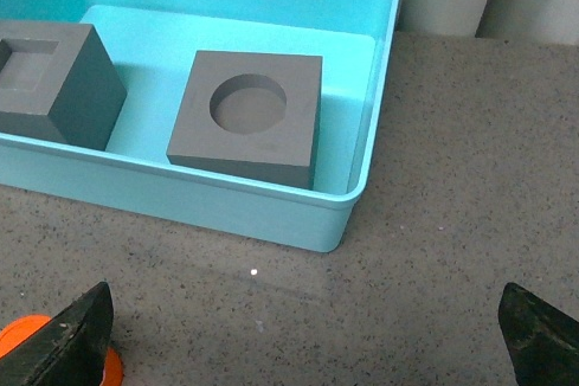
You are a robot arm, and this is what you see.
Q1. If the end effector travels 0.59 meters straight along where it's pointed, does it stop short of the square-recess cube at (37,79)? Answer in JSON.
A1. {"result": false}

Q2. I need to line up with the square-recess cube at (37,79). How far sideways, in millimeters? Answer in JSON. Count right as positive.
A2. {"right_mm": -174}

